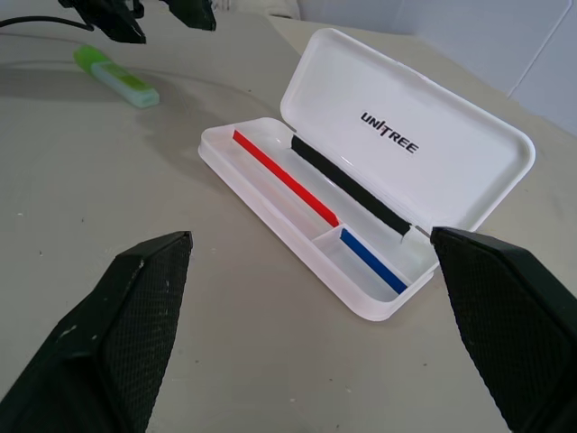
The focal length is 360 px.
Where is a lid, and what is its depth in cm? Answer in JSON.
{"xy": [437, 158], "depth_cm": 26.7}
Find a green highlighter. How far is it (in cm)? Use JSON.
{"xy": [135, 90], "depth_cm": 33.9}
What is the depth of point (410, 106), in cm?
27.4
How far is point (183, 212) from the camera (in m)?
0.244
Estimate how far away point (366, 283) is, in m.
0.236
